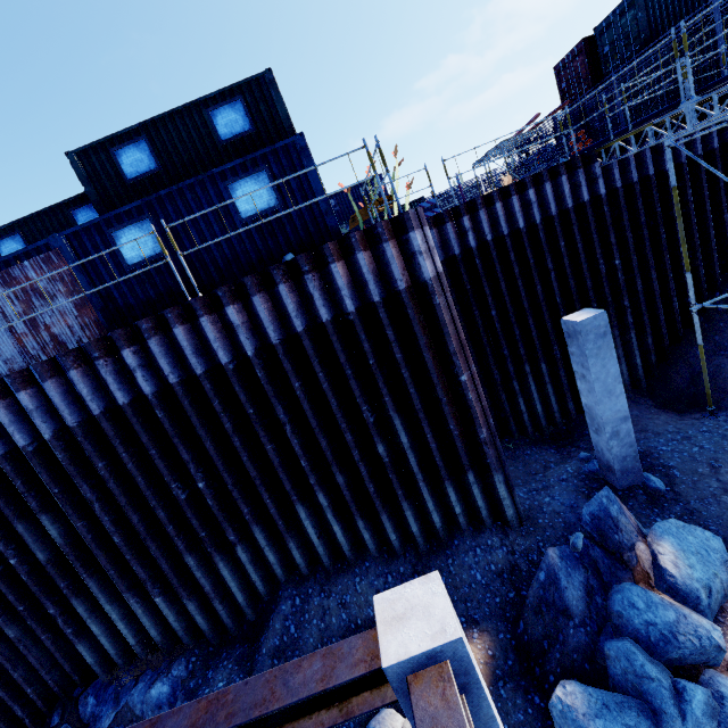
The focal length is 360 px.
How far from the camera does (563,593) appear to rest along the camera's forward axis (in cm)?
581

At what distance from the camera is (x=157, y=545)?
736 cm

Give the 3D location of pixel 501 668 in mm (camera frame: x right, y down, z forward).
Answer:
(2298, 5101, 6102)

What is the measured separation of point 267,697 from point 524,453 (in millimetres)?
10271

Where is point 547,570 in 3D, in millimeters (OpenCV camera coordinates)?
(3034, 3410, 6012)

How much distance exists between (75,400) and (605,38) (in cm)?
2372

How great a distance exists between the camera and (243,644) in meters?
7.68

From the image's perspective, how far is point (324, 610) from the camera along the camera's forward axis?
731 cm

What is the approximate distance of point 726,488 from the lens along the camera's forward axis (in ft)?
25.2

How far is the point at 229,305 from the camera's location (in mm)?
6414

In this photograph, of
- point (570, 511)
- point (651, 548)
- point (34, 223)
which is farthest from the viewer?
point (34, 223)

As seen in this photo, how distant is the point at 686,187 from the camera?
34.8 ft

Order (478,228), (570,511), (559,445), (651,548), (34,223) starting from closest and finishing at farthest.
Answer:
(651,548), (570,511), (478,228), (559,445), (34,223)

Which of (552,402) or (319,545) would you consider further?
(552,402)

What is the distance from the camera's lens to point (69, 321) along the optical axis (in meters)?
8.58

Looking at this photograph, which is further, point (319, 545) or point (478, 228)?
point (478, 228)

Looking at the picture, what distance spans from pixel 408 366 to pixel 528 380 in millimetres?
6313

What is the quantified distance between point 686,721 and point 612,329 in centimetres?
973

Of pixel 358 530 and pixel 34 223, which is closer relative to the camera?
pixel 358 530

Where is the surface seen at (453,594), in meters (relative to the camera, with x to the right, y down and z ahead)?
(1.79, 4.61, 7.28)

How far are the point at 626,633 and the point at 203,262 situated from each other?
33.9 feet

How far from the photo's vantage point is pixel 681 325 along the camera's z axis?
38.4 feet

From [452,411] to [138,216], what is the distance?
8140mm
